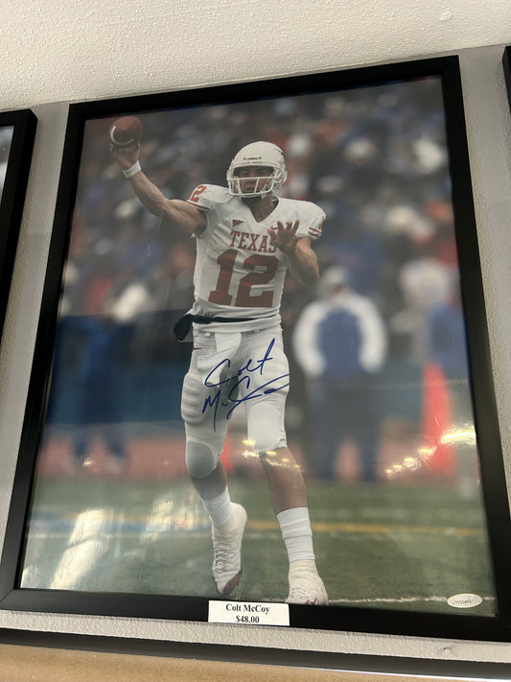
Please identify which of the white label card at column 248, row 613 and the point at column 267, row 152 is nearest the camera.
The white label card at column 248, row 613 is closer.

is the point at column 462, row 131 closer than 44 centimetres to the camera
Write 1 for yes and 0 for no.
0

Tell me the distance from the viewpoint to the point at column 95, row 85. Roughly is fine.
Looks like 82 centimetres.

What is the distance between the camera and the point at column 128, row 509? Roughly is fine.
67 centimetres or so.

